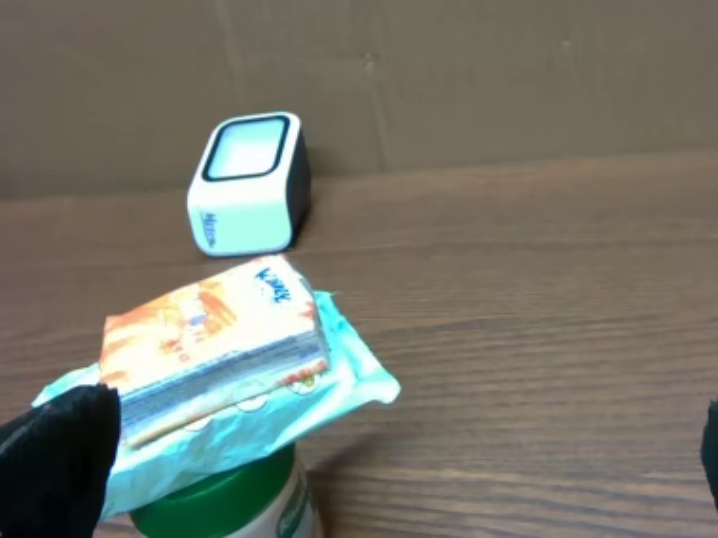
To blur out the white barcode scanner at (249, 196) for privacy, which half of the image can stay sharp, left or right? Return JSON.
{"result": "right"}
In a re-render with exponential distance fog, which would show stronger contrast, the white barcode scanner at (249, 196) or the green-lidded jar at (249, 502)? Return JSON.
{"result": "the green-lidded jar"}
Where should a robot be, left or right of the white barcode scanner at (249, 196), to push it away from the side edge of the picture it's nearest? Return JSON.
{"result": "left"}
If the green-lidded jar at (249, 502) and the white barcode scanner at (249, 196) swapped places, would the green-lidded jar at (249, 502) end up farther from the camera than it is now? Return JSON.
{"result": "yes"}
